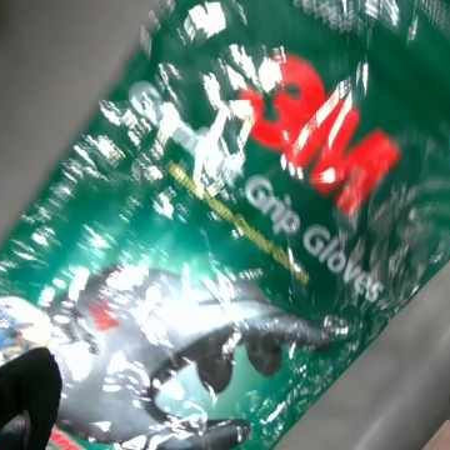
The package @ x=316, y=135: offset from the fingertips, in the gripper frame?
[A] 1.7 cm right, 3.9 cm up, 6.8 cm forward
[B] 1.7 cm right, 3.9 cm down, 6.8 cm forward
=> [A]
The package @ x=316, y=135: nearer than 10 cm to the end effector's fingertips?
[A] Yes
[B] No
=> [A]
